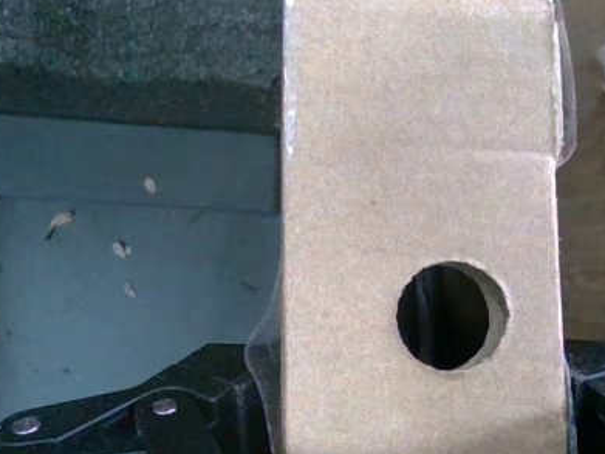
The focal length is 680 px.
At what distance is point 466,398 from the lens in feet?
0.376

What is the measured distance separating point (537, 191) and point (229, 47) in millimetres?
189

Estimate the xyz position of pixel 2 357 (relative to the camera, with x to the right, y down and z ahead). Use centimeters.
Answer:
(-15.6, 6.9, 36.6)

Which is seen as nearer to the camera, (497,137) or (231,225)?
(497,137)

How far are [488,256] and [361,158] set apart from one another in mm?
28

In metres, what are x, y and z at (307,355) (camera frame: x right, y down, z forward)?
(0.001, 0.022, 0.115)

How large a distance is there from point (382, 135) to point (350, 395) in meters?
0.046

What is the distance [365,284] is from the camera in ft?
0.383

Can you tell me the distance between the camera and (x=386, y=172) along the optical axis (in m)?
0.120

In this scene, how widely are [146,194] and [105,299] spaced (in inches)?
2.57

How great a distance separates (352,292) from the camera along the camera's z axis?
0.382 ft

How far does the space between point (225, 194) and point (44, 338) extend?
0.124 metres

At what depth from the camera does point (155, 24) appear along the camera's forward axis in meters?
0.284

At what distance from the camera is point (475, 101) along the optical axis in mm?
122

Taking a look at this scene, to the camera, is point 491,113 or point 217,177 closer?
point 491,113

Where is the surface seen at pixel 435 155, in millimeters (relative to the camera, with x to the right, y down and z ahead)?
(24, -13, 120)

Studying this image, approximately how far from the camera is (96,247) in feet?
1.221

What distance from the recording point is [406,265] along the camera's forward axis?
11.7 cm

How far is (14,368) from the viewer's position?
1.200ft

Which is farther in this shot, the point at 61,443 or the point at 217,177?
the point at 217,177

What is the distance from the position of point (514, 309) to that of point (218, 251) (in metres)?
0.272
